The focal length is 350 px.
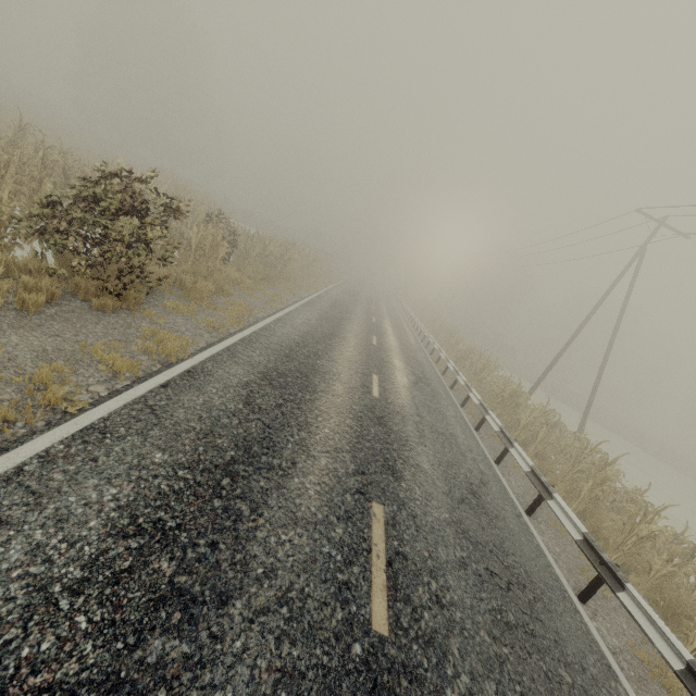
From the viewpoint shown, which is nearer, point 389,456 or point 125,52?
point 389,456

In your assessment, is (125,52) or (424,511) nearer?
(424,511)

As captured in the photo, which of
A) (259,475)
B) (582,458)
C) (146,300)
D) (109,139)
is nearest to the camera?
(259,475)

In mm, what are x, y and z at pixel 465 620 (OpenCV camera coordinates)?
(1299, 2998, 3830)

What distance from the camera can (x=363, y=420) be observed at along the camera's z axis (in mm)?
7180

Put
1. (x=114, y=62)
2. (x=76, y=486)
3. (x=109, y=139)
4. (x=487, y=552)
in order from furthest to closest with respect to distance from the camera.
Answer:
1. (x=109, y=139)
2. (x=114, y=62)
3. (x=487, y=552)
4. (x=76, y=486)

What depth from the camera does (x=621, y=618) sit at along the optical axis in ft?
19.5

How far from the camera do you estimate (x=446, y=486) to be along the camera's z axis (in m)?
6.43

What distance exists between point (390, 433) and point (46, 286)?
22.0ft

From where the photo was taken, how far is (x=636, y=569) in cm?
788

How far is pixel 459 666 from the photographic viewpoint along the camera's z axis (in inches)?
130

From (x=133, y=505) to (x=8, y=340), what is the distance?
3.23 metres

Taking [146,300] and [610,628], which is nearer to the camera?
[610,628]

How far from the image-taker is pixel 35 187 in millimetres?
8023

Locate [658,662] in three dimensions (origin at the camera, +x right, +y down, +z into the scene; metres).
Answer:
(4.65, 4.71, 5.21)

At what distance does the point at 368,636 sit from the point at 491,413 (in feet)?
28.3

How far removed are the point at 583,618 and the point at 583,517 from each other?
4865 mm

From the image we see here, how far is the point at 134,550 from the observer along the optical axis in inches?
111

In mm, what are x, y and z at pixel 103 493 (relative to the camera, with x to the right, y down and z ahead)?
(-2201, 1309, 3137)

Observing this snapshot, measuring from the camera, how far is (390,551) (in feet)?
13.7
